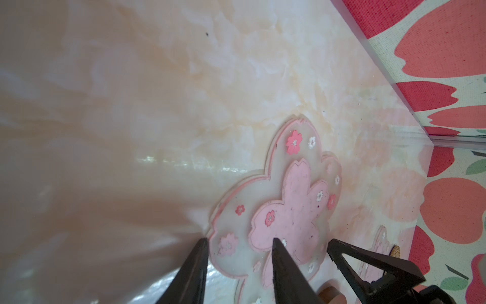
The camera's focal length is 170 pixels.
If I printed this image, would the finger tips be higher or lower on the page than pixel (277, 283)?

higher

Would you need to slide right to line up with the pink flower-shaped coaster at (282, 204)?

yes

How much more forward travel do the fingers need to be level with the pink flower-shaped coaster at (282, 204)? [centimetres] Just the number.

4.1

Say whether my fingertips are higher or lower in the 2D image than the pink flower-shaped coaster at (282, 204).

lower

